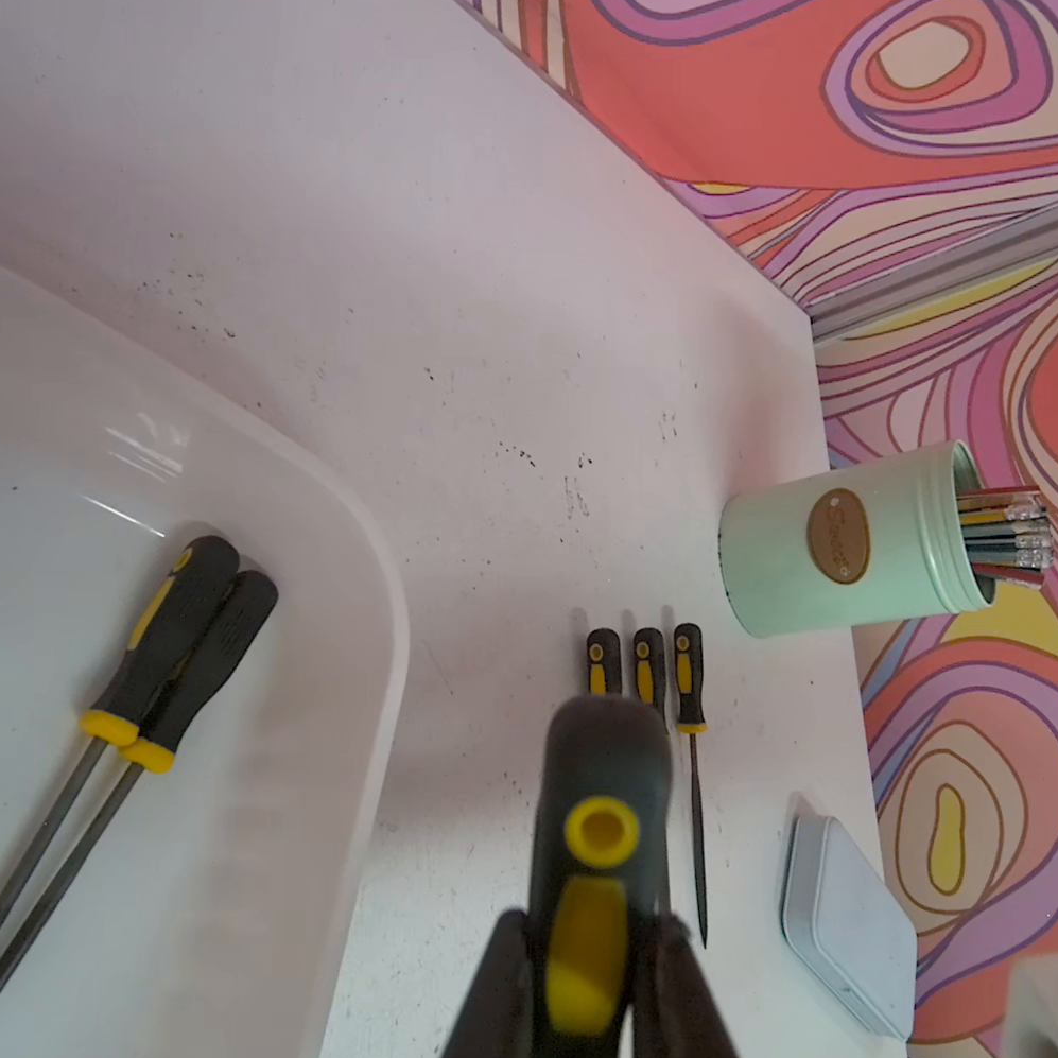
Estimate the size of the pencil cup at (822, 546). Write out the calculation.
Physical span ≈ 15.3 cm
Edges: (719, 561), (958, 527)
Span in the image = sqrt((958 - 719)^2 + (561 - 527)^2) = 241 px
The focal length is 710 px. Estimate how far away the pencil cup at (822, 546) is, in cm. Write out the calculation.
Distance from the camera = focal length * physical span / span in the image = 710 * 15.3 / 241 = 45.1 cm
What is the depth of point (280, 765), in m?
0.228
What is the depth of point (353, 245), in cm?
30.6
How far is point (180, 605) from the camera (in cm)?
20.8
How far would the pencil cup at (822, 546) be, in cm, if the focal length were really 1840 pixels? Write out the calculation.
Distance from the camera = focal length * physical span / span in the image = 1840 * 15.3 / 241 = 116.8 cm
